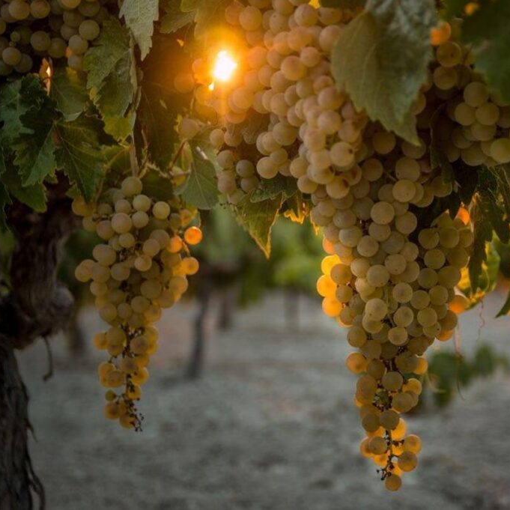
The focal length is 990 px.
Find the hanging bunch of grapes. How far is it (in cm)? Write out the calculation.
Location: (135, 282)
Endpoints: (121, 425), (141, 183)
Size in the image = sqrt((141 - 121)**2 + (425 - 183)**2) = 243 px
Actual size ~ 17.0 cm
Depth = focal length * actual size / size in the image = 990 * 17.0 / 243 = 69.3 cm
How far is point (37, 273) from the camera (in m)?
0.84
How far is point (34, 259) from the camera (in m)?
0.84
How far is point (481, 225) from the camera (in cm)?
69.0
